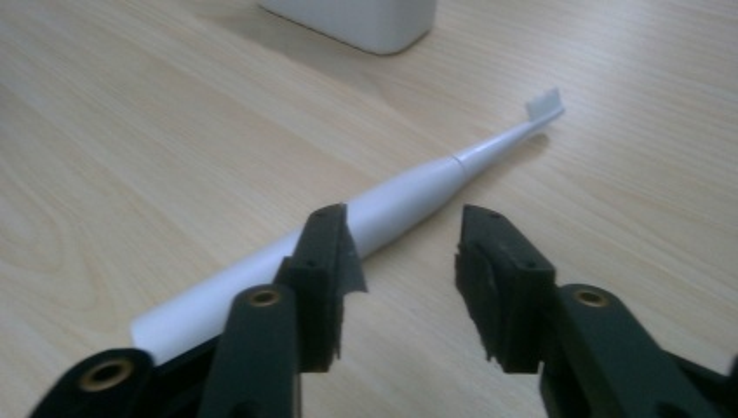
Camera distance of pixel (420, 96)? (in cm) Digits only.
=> 23.9
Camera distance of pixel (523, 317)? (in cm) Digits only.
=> 7.2
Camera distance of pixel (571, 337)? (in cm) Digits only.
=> 6.0
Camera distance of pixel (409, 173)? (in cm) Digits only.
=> 18.0
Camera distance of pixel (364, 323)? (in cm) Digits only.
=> 15.8
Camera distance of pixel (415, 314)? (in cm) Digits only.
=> 15.9
